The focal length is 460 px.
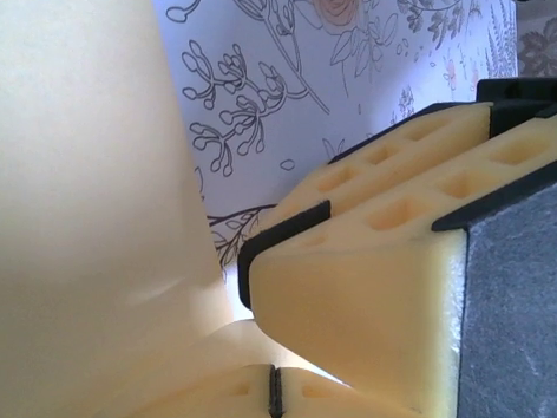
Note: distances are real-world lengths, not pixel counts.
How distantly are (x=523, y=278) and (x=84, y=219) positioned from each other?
7.1cm

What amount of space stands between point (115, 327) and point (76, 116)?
0.038 metres

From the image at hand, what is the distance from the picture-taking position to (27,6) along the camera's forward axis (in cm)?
7.0

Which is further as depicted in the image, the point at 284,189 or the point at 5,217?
the point at 284,189

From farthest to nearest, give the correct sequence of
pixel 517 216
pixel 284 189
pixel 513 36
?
pixel 513 36
pixel 284 189
pixel 517 216

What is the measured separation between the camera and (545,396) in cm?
7.5

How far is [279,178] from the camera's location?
125 mm

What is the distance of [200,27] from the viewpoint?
0.327 ft

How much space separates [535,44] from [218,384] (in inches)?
21.79

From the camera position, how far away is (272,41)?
0.121 metres

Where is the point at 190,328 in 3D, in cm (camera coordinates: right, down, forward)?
(-1.9, 2.6, 9.9)

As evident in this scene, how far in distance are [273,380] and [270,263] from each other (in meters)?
0.021

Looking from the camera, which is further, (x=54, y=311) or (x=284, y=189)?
(x=284, y=189)

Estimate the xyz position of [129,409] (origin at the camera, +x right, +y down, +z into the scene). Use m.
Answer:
(-0.029, 0.038, 0.086)

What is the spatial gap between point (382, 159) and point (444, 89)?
0.536 feet

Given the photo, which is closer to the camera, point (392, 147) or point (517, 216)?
point (517, 216)

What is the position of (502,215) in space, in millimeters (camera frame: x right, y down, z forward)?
(31, 1, 65)

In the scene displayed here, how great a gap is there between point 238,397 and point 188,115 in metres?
0.057

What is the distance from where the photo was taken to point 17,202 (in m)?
0.069

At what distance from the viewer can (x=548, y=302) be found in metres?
0.070

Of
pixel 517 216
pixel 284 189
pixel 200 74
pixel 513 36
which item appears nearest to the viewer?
pixel 517 216

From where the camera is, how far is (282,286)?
0.272ft

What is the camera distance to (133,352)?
0.285 feet
